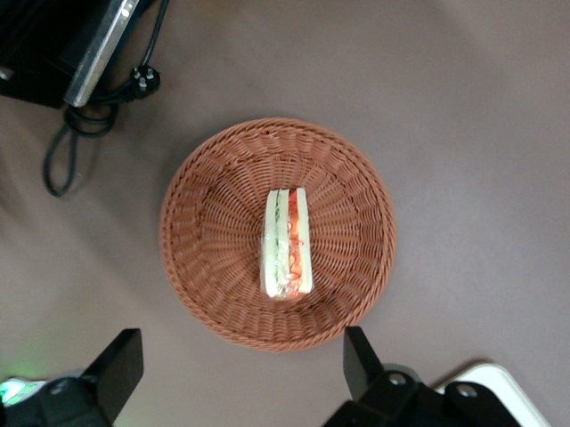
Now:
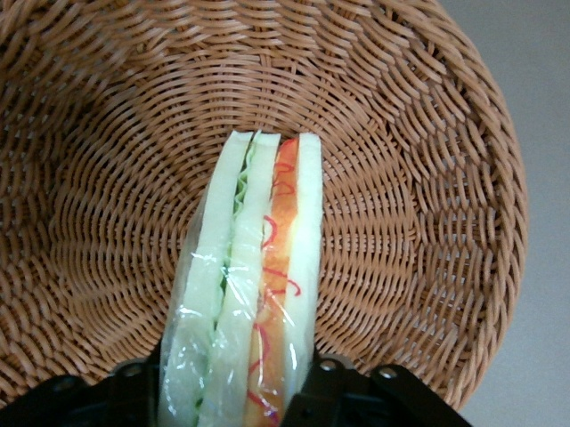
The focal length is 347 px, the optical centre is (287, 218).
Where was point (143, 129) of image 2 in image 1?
[232, 194]
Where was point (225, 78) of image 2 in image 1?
[262, 168]
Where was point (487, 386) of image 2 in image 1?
[413, 292]
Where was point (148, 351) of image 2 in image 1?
[246, 288]
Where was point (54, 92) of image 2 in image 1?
[200, 187]
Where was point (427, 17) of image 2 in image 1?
[333, 139]
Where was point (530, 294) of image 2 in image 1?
[426, 243]
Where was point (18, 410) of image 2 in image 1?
on the gripper
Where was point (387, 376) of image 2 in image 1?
on the gripper
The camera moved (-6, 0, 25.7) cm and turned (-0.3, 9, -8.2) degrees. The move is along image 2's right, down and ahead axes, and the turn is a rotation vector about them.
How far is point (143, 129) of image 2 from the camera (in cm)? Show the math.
Same point in image 1: (232, 194)
Lens distortion: small
With the camera's turn undone = (232, 194) rotated by (0.3, -9, 8.2) degrees = (179, 179)
Disparity in y = 179 − 129 = 50 px
Pixels from centre = 179 − 218 = -39 px
Depth = (focal length × move down − pixels from centre × move ahead) ÷ disparity = (347 × 0 − (-39) × 25.7) ÷ 50 = (0 − (-1002.3)) ÷ 50 = 1002.3 ÷ 50 = 20.0 cm
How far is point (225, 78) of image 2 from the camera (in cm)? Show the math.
Same point in image 1: (262, 168)
Lens distortion: small
With the camera's turn undone = (262, 168) rotated by (0.3, -9, 8.2) degrees = (214, 158)
Disparity in y = 158 − 78 = 80 px
Pixels from centre = 158 − 218 = -60 px
Depth = (focal length × move down − pixels from centre × move ahead) ÷ disparity = (347 × 0 − (-60) × 25.7) ÷ 80 = (0 − (-1542)) ÷ 80 = 1542 ÷ 80 = 19.3 cm
